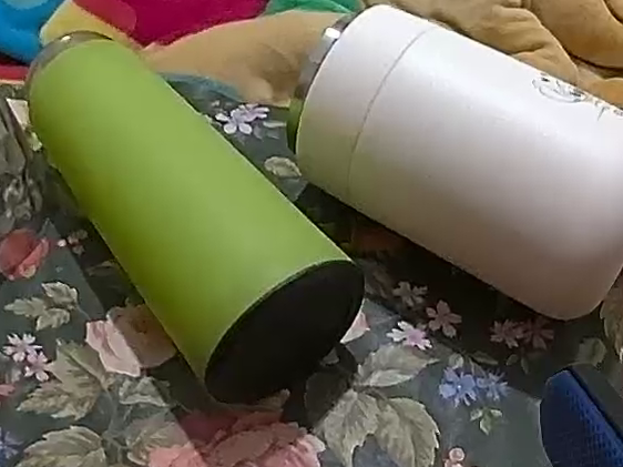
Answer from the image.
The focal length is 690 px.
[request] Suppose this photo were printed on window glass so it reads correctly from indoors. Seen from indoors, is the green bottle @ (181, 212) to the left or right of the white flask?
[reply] left
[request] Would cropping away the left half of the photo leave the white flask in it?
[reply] yes
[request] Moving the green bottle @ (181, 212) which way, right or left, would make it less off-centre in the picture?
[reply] right
